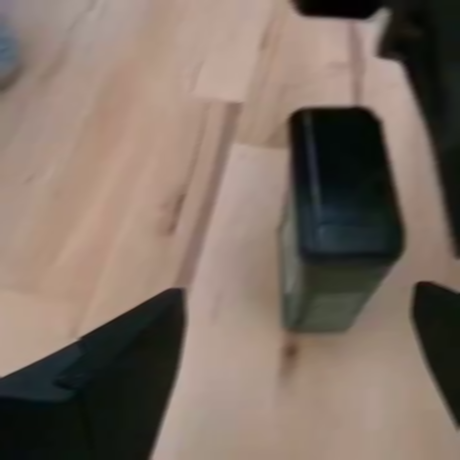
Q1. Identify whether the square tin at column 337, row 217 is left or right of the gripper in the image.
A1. Right

